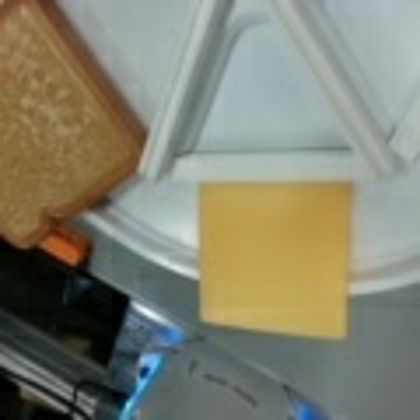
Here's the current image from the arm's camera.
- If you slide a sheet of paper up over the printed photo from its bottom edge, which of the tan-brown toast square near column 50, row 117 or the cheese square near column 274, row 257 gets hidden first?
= the cheese square
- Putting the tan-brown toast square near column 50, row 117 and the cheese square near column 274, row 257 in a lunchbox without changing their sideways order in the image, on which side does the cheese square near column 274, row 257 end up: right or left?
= right
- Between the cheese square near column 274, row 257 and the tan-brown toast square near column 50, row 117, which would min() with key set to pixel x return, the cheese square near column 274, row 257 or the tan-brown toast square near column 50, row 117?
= the tan-brown toast square
